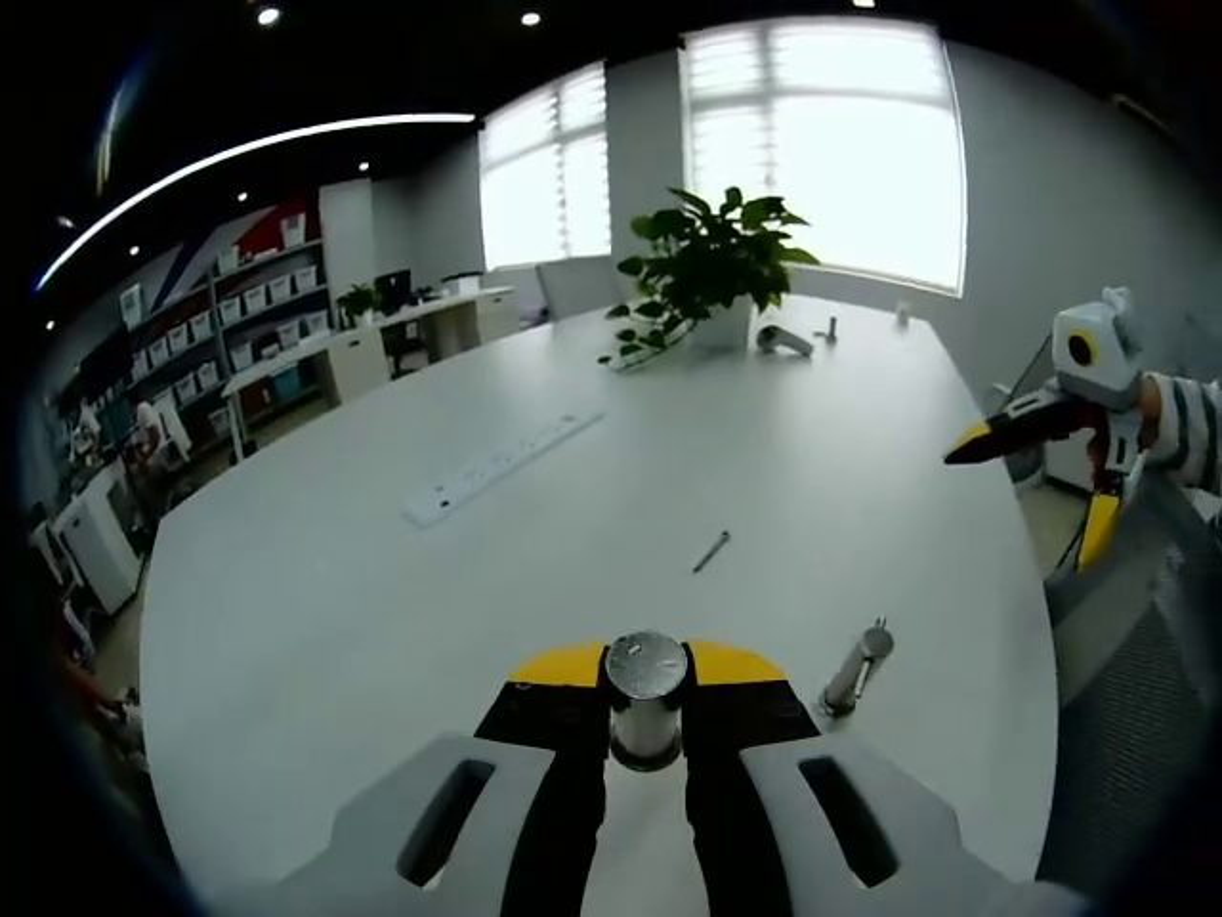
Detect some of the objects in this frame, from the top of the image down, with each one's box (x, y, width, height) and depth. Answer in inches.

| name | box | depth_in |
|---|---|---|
| green potted plant | [600, 187, 219, 180] | 28.9 |
| green potted plant | [338, 285, 44, 42] | 90.8 |
| white power strip | [407, 411, 196, 116] | 15.2 |

